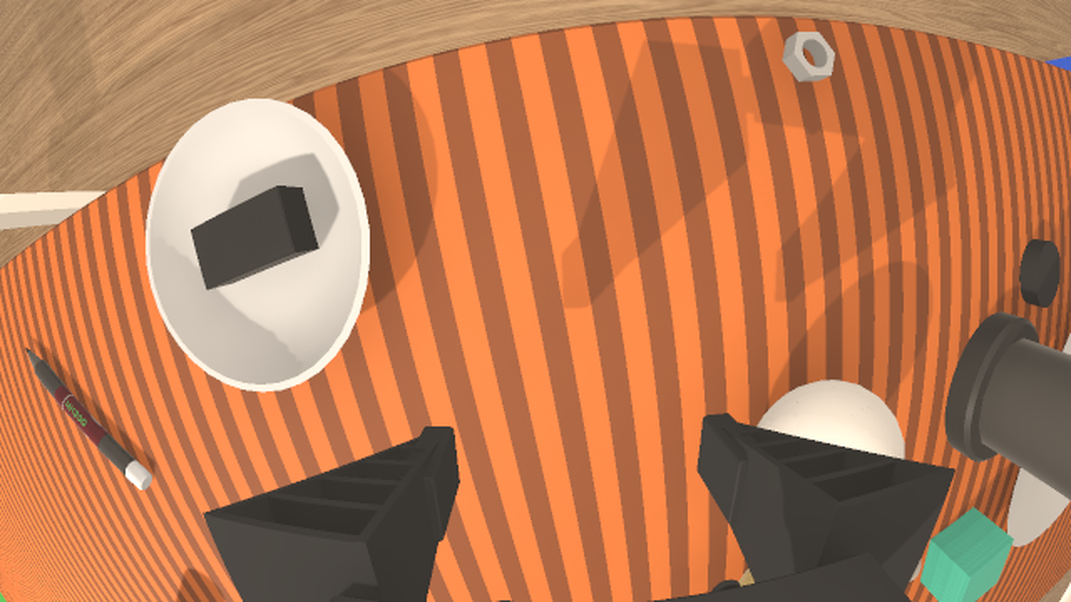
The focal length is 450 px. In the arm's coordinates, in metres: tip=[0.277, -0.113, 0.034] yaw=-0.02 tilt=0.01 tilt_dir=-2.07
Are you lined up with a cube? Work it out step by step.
Cube: pixel (964, 556)
Where the gripper would land: (570, 392)
Error right in the picture ≈ 0.262 m
Error up in the picture ≈ -0.135 m
Picture right, in the arm's axes = (cos(yaw), sin(yaw)) = (cos(-0.02), sin(-0.02)) = (1.000, -0.020)
Picture up, in the arm's axes = (-sin(yaw), cos(yaw)) = (0.020, 1.000)
Move = error right * picture right + error up * picture up = 0.262 * (1.000, -0.020) + (-0.135) * (0.020, 1.000) = (0.259, -0.140) m
Target = tip + move = (0.277, -0.113) + (0.259, -0.140) = (0.536, -0.253) m
Distance to move = sqrt(0.259^2 + (-0.140)^2) = 0.294 m
Lined up (within 0.02 m)? 0.294 >= 0.02, so no
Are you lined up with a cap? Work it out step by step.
Cap: pixel (1040, 273)
Where the gripper would land: (570, 392)
Error right in the picture ≈ 0.288 m
Error up in the picture ≈ 0.048 m
Picture right, in the arm's axes = (cos(yaw), sin(yaw)) = (cos(-0.02), sin(-0.02)) = (1.000, -0.020)
Picture up, in the arm's axes = (-sin(yaw), cos(yaw)) = (0.020, 1.000)
Move = error right * picture right + error up * picture up = 0.288 * (1.000, -0.020) + 0.048 * (0.020, 1.000) = (0.289, 0.042) m
Target = tip + move = (0.277, -0.113) + (0.289, 0.042) = (0.566, -0.071) m
Distance to move = sqrt(0.289^2 + 0.042^2) = 0.292 m
Lined up (within 0.02 m)? 0.292 >= 0.02, so no
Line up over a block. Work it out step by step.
Block: pixel (255, 236)
Where the gripper would land: (570, 392)
Error right in the picture ≈ -0.112 m
Error up in the picture ≈ 0.068 m
Picture right, in the arm's axes = (cos(yaw), sin(yaw)) = (cos(-0.02), sin(-0.02)) = (1.000, -0.020)
Picture up, in the arm's axes = (-sin(yaw), cos(yaw)) = (0.020, 1.000)
Move = error right * picture right + error up * picture up = -0.112 * (1.000, -0.020) + 0.068 * (0.020, 1.000) = (-0.111, 0.070) m
Target = tip + move = (0.277, -0.113) + (-0.111, 0.070) = (0.166, -0.043) m
Distance to move = sqrt((-0.111)^2 + 0.070^2) = 0.131 m
Lined up already (within 0.02 m)? 0.131 >= 0.02, so no
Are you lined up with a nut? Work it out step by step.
Nut: pixel (815, 51)
Where the gripper would land: (570, 392)
Error right in the picture ≈ 0.107 m
Error up in the picture ≈ 0.140 m
Picture right, in the arm's axes = (cos(yaw), sin(yaw)) = (cos(-0.02), sin(-0.02)) = (1.000, -0.020)
Picture up, in the arm's axes = (-sin(yaw), cos(yaw)) = (0.020, 1.000)
Move = error right * picture right + error up * picture up = 0.107 * (1.000, -0.020) + 0.140 * (0.020, 1.000) = (0.110, 0.138) m
Target = tip + move = (0.277, -0.113) + (0.110, 0.138) = (0.387, 0.025) m
Distance to move = sqrt(0.110^2 + 0.138^2) = 0.176 m
Lined up (within 0.02 m)? 0.176 >= 0.02, so no
